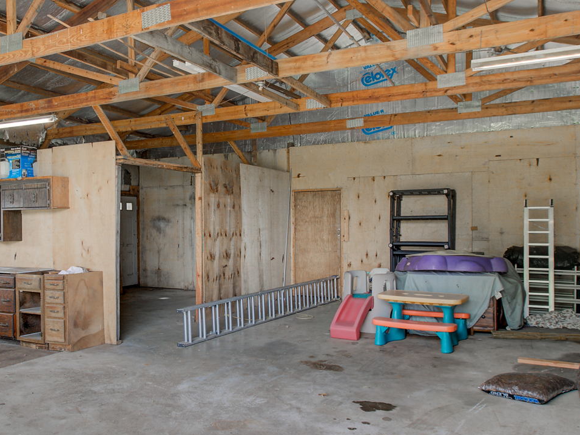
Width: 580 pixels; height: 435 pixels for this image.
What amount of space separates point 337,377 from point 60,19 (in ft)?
18.7

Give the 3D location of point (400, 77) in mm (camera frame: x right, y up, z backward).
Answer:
(2011, 2671, -11285)

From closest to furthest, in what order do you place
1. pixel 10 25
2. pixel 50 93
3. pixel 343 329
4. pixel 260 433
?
1. pixel 260 433
2. pixel 10 25
3. pixel 343 329
4. pixel 50 93

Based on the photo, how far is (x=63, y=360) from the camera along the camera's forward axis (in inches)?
243

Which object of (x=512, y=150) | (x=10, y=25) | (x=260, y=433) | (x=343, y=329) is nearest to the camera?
(x=260, y=433)

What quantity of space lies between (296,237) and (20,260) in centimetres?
618

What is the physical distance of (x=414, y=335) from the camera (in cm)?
807

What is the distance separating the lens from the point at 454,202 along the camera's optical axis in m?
11.0

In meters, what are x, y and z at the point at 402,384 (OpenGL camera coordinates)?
(1.06, -1.65, -5.66)

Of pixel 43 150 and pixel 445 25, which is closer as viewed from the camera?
pixel 445 25

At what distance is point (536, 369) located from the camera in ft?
20.9

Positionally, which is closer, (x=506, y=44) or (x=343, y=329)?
(x=506, y=44)

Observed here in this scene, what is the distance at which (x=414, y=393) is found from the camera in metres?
5.39

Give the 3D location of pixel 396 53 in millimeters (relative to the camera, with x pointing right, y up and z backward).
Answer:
(1047, 1694, -6093)

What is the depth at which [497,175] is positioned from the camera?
10890 millimetres

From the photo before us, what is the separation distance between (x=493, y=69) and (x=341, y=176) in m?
5.27

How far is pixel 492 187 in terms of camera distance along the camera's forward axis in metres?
10.9

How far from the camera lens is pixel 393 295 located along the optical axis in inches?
301

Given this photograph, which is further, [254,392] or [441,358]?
[441,358]

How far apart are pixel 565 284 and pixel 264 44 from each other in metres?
6.26

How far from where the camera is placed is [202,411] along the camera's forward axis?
4606 millimetres

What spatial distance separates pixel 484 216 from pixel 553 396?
5.95 metres

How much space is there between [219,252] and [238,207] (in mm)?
1082
